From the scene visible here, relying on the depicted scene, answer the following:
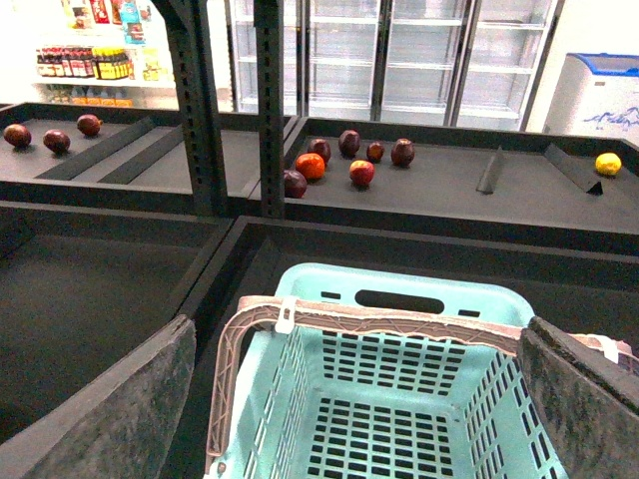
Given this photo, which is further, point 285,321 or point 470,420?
point 470,420

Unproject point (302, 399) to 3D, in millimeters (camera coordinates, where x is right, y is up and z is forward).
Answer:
(-22, -205, 525)

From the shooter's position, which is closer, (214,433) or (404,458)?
(214,433)

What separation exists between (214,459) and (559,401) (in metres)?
0.268

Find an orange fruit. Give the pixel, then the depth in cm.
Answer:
(310,167), 122.5 cm

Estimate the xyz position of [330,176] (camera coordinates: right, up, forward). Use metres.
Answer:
(0.039, 0.223, 1.301)

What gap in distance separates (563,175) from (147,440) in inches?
60.33

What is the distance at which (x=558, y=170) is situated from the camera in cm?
136.9

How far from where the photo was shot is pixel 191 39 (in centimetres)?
69.4

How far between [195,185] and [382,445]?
24.51 inches

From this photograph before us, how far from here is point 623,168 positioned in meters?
1.389

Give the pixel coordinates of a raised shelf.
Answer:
(440, 189)

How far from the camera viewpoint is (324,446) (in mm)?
499

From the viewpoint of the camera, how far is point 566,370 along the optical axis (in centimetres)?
8.3

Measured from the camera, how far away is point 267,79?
70.3cm

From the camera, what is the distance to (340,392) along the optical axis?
0.555 metres

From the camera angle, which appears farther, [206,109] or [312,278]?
[206,109]

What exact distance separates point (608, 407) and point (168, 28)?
793mm

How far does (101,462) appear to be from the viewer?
67 mm
